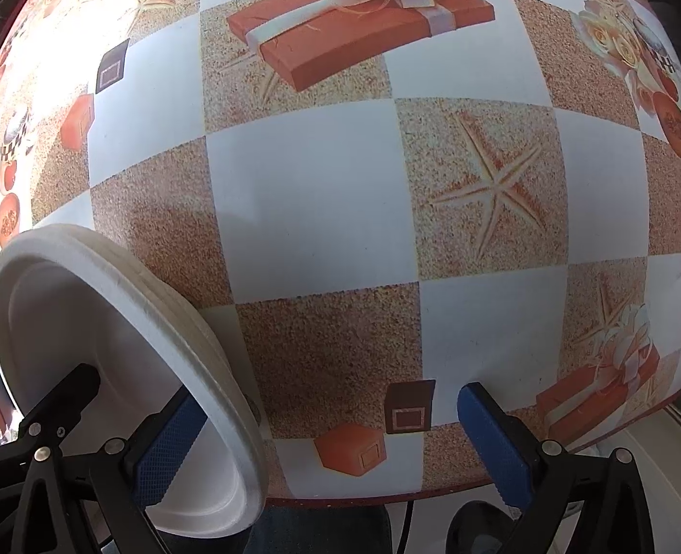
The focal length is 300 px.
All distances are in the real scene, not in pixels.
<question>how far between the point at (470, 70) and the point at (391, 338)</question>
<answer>Going straight from the point at (470, 70) to the point at (391, 338) covers 10.2cm.</answer>
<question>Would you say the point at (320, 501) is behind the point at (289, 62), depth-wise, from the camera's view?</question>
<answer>yes</answer>
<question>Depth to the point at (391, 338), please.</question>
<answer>As far as I can tell, the point at (391, 338) is 10.3cm from the camera.</answer>
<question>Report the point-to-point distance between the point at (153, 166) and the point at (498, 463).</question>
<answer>The direct distance between the point at (153, 166) and the point at (498, 463) works out to 15.6cm.</answer>
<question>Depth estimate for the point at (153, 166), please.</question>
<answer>The camera sees the point at (153, 166) at a depth of 9.2cm.</answer>
